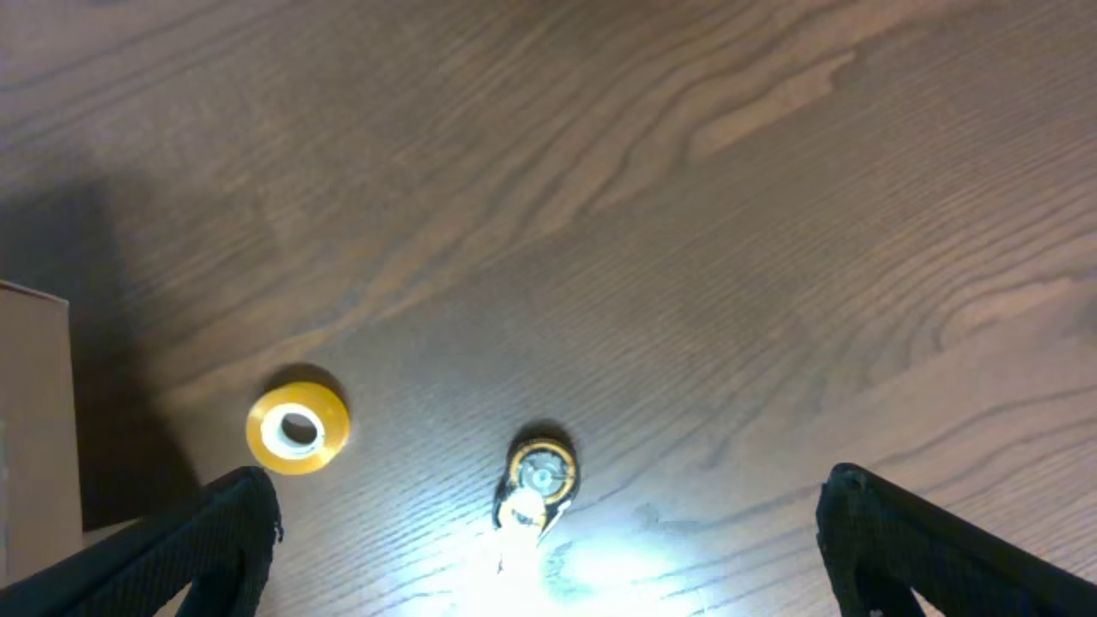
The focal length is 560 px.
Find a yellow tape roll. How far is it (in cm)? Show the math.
Position in the image: (302, 400)
Edges: (247, 428), (348, 428)
Size in pixels = 348 - 247 = 101 px
True size ~ 5.9 cm
Depth = focal length * true size / size in pixels = 560 * 5.9 / 101 = 32.7 cm
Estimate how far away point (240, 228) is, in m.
0.345
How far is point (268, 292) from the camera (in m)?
0.347
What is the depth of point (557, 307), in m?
0.349
